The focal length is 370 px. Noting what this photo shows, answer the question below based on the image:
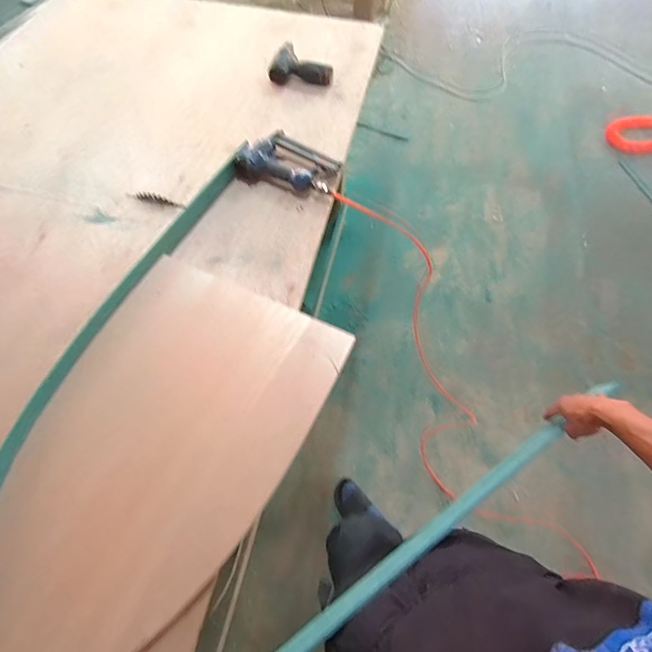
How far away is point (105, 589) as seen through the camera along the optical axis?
54.9cm

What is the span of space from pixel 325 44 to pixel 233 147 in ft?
1.73

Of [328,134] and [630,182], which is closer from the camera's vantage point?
[328,134]

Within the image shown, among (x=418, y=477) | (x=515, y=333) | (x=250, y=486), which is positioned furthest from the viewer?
(x=515, y=333)

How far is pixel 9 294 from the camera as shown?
30.62 inches

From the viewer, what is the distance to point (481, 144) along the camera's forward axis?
2023 mm

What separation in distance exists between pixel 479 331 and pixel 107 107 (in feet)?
5.12

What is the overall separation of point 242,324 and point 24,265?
0.52 meters

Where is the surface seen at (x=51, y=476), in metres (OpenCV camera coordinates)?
(-0.445, 0.243, 0.594)

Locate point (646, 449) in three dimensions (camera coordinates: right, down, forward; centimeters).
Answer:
(43.1, 16.5, 49.3)

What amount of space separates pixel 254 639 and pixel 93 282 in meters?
1.16

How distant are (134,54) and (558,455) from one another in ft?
6.41

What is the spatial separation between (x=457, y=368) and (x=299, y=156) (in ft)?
3.46

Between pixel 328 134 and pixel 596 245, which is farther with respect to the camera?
pixel 596 245

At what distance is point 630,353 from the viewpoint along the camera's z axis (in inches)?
62.20

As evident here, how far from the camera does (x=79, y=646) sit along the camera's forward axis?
0.52 metres

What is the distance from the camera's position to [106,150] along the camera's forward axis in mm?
971

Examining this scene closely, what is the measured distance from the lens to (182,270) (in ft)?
2.60

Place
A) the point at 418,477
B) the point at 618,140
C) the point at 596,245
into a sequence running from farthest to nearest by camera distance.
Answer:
1. the point at 618,140
2. the point at 596,245
3. the point at 418,477

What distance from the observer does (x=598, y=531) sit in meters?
1.25

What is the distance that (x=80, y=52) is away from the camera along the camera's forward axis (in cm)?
111.1

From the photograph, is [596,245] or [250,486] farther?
[596,245]

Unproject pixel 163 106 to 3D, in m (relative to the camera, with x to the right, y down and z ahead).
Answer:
(-0.459, -0.619, 1.036)
